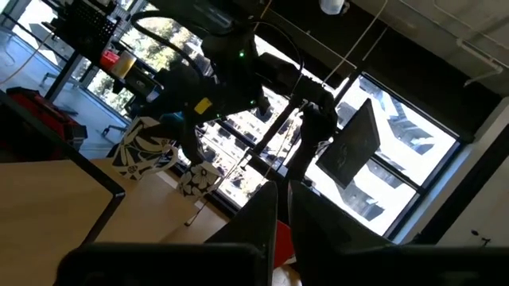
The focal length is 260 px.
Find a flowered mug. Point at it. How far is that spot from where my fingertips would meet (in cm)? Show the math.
Where the fingertips would meet: pixel (280, 190), depth ~ 11.0 cm
Flowered mug: pixel (140, 151), depth ~ 47.8 cm
Forward = object depth - fingertip depth = 47.8 - 11.0 = 36.8 cm
Right of the fingertips ~ -22.7 cm
Down from the fingertips ~ -0.9 cm
Straight-line distance = sqrt(forward**2 + right**2 + down**2) = sqrt(36.8**2 + (-22.7)**2 + (-0.9)**2) = 43.2 cm
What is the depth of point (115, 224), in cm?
34.8
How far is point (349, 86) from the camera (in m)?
3.072
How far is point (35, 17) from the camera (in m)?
3.066
